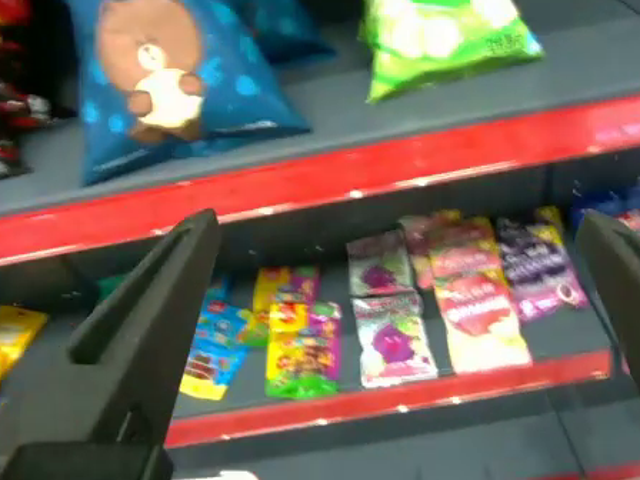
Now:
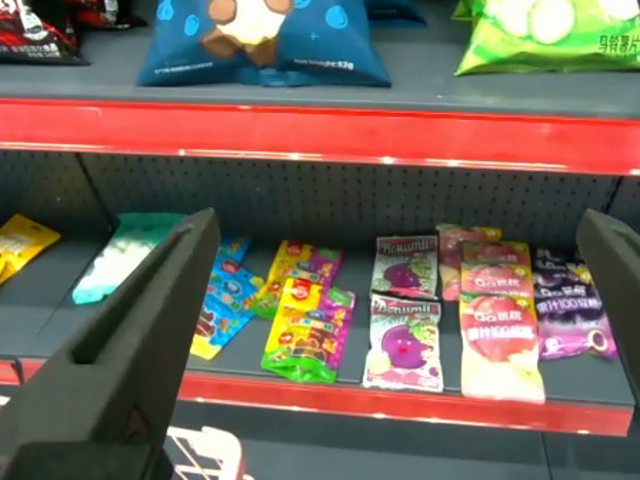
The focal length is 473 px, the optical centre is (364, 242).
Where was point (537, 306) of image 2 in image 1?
[506, 274]
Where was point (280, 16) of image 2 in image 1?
[196, 97]
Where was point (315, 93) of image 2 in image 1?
[245, 154]
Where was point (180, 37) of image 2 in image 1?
[109, 137]
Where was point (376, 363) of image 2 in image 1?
[371, 364]
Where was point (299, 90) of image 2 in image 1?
[230, 154]
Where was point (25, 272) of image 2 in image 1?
[23, 359]
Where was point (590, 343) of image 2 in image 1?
[559, 296]
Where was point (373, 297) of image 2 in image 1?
[354, 303]
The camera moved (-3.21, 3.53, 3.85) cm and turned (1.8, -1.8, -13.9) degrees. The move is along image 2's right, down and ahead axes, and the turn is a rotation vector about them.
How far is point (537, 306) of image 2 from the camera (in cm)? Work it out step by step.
Same point in image 1: (506, 274)
Lens distortion: small
Corrected for the turn = (506, 274) rotated by (-1.8, 1.8, 13.9) degrees = (509, 325)
Parallax in x = 509 − 537 = -28 px
Pixels from centre = 509 − 364 = 145 px
Depth = (focal length × move right − pixels from centre × move ahead) / parallax = (473 × (-3.21) − 145 × 3.85) / (-28) = (-1518.33 − 558.25) / (-28) = -2076.58 / (-28) = 74.2 cm
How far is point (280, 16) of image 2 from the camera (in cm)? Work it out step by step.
Same point in image 1: (196, 97)
Lens distortion: small
Corrected for the turn = (196, 97) rotated by (-1.8, 1.8, 13.9) degrees = (251, 81)
Parallax in y = 81 − 16 = 65 px
Pixels from centre = 81 − 242 = -161 px
Depth = (focal length × move down − pixels from centre × move ahead) / parallax = (473 × 3.53 − (-161) × 3.85) / 65 = (1669.69 − (-619.85)) / 65 = 2289.54 / 65 = 35.2 cm
